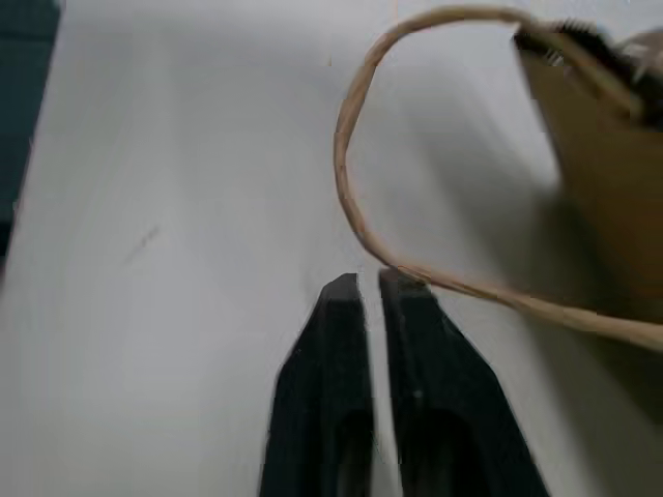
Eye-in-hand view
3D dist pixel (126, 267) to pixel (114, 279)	6 mm
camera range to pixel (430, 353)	67 mm
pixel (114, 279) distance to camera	143 mm
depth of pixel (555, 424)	155 mm
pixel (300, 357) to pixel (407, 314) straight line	21 mm
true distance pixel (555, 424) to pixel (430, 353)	124 mm
